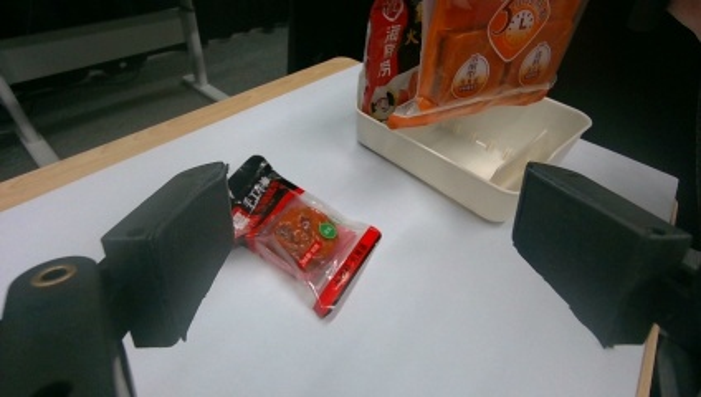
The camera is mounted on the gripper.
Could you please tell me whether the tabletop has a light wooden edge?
Yes, it does.
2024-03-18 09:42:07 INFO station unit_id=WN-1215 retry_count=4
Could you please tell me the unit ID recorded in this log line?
WN-1215
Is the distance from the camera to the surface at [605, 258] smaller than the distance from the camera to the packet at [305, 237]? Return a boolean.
true
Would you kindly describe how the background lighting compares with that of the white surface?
The background is much darker.
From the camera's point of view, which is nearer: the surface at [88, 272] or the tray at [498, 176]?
the surface at [88, 272]
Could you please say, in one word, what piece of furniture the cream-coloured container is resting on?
Table
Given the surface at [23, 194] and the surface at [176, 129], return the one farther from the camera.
the surface at [176, 129]
